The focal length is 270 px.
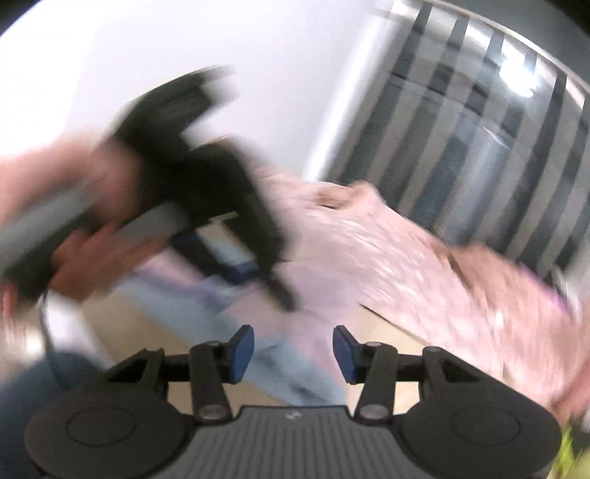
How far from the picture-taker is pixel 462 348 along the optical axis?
0.35 metres

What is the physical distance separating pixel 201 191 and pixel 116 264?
65 mm

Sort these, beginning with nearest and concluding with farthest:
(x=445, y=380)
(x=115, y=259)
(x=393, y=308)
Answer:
(x=445, y=380)
(x=115, y=259)
(x=393, y=308)

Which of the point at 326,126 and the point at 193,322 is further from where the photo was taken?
the point at 326,126

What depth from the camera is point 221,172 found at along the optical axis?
138mm

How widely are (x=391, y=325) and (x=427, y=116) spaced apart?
0.80 meters

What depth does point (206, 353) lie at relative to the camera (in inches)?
3.33

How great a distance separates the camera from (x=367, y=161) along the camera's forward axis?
0.90 metres

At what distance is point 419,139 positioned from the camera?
797 mm

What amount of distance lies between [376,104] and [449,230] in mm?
516

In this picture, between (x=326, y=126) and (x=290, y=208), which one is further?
(x=326, y=126)

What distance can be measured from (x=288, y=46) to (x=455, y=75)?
0.60m

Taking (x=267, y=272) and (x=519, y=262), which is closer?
(x=267, y=272)

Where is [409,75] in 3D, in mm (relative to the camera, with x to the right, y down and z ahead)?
(409, -686, 747)

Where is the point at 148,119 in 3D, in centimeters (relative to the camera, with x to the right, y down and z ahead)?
(-7.8, -7.8, 11.5)

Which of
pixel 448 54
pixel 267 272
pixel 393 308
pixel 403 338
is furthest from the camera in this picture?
pixel 448 54

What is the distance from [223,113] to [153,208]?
1.631 feet

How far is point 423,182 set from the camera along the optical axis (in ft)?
2.69

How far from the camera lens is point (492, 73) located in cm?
58.4

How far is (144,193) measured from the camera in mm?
133

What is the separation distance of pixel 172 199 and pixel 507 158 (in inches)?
39.46

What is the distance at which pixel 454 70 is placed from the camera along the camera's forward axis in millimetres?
657

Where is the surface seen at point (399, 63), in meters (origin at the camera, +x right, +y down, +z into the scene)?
(0.383, -0.742, 0.746)
